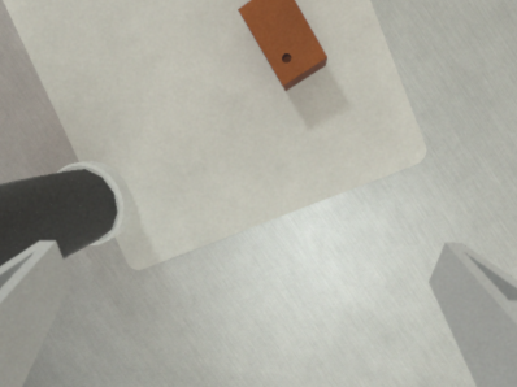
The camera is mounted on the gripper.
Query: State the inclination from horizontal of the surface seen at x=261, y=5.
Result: 0°
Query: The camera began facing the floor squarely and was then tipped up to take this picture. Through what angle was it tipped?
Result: 13°
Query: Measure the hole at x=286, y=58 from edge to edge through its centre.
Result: 8 millimeters
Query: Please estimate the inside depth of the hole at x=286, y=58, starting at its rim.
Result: 13 millimeters
